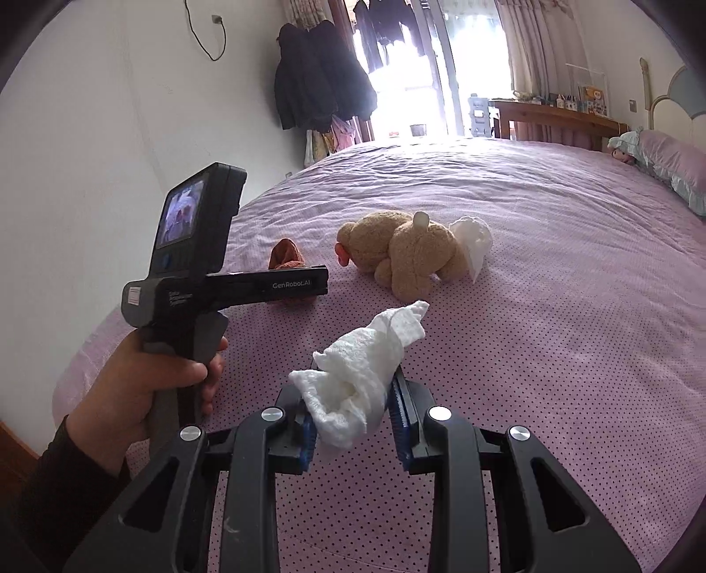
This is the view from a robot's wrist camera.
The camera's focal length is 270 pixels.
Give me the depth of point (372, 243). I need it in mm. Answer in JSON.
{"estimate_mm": 253}
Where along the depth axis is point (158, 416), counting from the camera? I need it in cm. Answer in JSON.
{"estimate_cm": 13.2}
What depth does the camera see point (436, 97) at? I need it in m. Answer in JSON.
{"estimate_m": 1.860}
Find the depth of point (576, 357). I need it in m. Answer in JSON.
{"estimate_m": 0.153}
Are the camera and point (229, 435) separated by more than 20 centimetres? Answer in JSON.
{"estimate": false}
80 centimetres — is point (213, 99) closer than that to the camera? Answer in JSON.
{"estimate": false}
